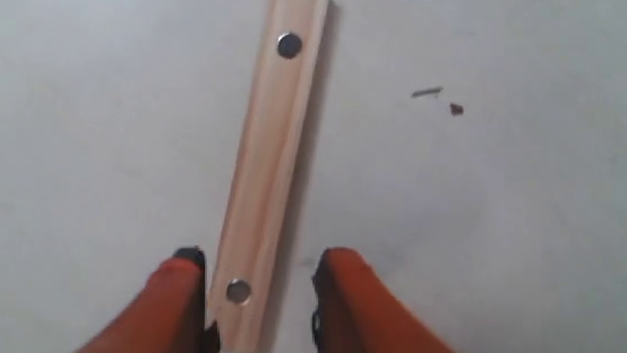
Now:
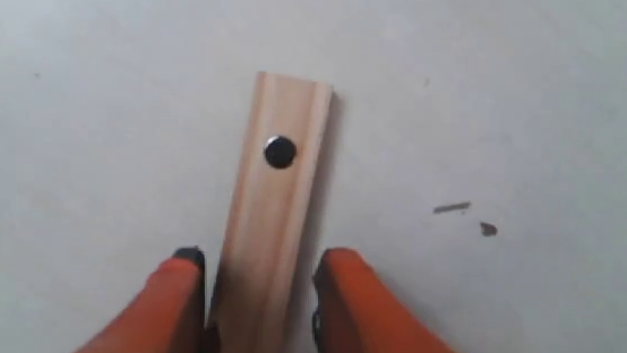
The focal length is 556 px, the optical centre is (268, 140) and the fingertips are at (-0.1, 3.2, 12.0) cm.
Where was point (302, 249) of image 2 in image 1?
[305, 132]
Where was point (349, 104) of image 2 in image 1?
[343, 10]
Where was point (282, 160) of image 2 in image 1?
[290, 50]
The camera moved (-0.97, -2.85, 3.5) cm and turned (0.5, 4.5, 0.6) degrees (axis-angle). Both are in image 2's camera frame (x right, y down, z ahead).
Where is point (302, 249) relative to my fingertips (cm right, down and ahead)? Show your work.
Match in image 1: (305, 132)
Lens distortion: small
Corrected for the turn = (305, 132) rotated by (-0.5, -4.5, -0.6) degrees = (261, 137)
Shift in y = 137 - 249 = -112 px
Pixels from centre = 137 - 140 = -3 px
Depth = (focal length * move down - pixels from centre * move ahead) / shift = (556 * (-2.85) - (-3) * 3.5) / (-112) = (-1584.6 - (-10.5)) / (-112) = -1574.1 / (-112) = 14.1 cm
Right of the camera = (x - centre x) * depth / focal length = (302 - 268) * 14.1 / 556 = 0.9 cm
Down from the camera = (y - centre y) * depth / focal length = (249 - 140) * 14.1 / 556 = 2.8 cm
From the fingertips = (right, down, depth) - fingertips = (0.9, 2.8, 14.1) - (-0.1, 3.2, 12.0) = (1.0, -0.4, 2.1) cm
Between the fingers? no
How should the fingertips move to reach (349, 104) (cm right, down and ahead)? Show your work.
Match in image 1: (343, 10)
Lens distortion: small
Corrected for the turn = (343, 10) rotated by (-0.5, -4.5, -0.6) degrees = (297, 16)
Shift in y = 16 - 104 = -88 px
Pixels from centre = 16 - 140 = -124 px
Depth = (focal length * move down - pixels from centre * move ahead) / shift = (556 * (-2.85) - (-124) * 3.5) / (-88) = (-1584.6 - (-434)) / (-88) = -1150.6 / (-88) = 13.1 cm
Right of the camera = (x - centre x) * depth / focal length = (349 - 268) * 13.1 / 556 = 1.9 cm
Down from the camera = (y - centre y) * depth / focal length = (104 - 140) * 13.1 / 556 = -0.8 cm
From the fingertips = (right, down, depth) - fingertips = (1.9, -0.8, 13.1) - (-0.1, 3.2, 12.0) = (2.0, -4.0, 1.1) cm
Between the fingers? no
